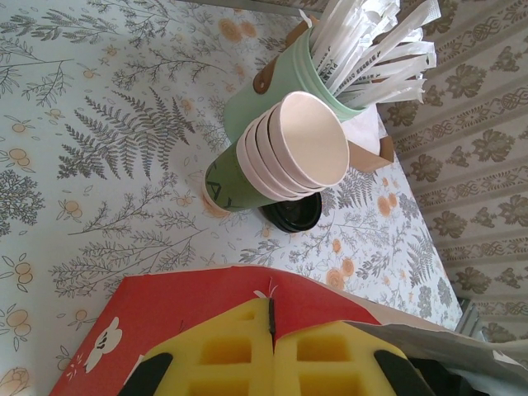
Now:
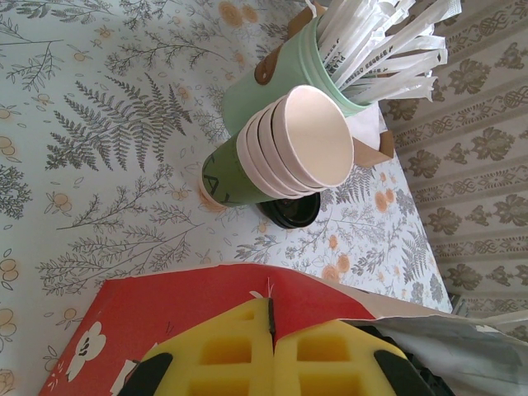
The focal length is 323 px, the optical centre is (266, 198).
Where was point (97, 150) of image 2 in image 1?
[105, 160]
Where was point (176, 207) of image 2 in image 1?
[181, 213]
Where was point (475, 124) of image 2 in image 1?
[475, 126]
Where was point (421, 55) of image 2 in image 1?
[412, 60]
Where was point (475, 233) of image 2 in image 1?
[481, 235]
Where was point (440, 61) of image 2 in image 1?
[428, 64]
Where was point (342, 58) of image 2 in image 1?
[335, 65]
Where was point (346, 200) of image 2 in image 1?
[349, 205]
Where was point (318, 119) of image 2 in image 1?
[313, 123]
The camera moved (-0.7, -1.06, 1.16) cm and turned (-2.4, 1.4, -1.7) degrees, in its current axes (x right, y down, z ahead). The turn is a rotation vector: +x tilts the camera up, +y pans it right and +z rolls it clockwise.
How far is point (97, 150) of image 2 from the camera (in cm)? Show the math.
Match in image 1: (105, 160)
Lens distortion: small
With the camera's turn undone = (105, 160) rotated by (2.4, -1.4, 1.7) degrees = (95, 141)
Parallax in y = 141 - 150 = -9 px, too small to triangulate
Depth ≈ 29.9 cm
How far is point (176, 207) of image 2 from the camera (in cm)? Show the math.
Match in image 1: (181, 213)
Lens distortion: small
With the camera's turn undone = (181, 213) rotated by (2.4, -1.4, 1.7) degrees = (172, 197)
Parallax in y = 197 - 207 = -10 px
Pixels from centre = 197 - 198 = -1 px
Depth = (focal length · move down - pixels from centre · move ahead) / parallax = (323 · (-1.06) - (-1) · 1.16) / (-10) = (-342.38 - (-1.16)) / (-10) = -341.22 / (-10) = 34.1 cm
